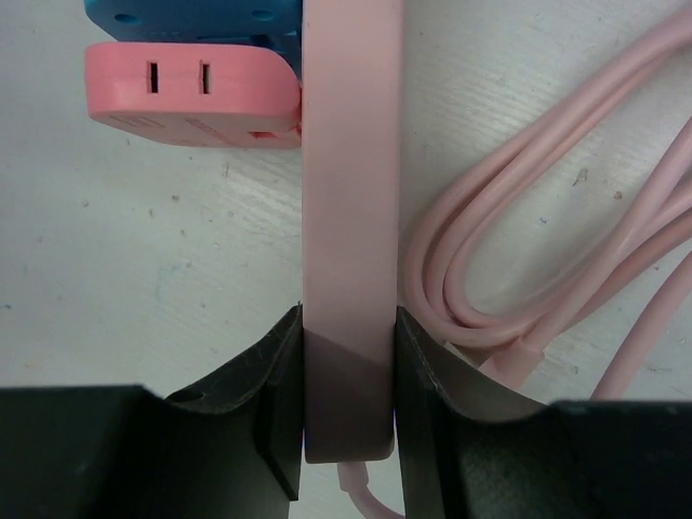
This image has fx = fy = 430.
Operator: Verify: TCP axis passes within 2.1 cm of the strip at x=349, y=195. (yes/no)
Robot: no
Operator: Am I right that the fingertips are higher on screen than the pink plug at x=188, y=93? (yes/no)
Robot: no
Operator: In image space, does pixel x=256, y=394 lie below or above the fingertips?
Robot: below
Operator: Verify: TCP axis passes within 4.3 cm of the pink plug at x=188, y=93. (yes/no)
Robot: no
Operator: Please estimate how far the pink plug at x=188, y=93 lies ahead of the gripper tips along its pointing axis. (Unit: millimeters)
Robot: 17 mm
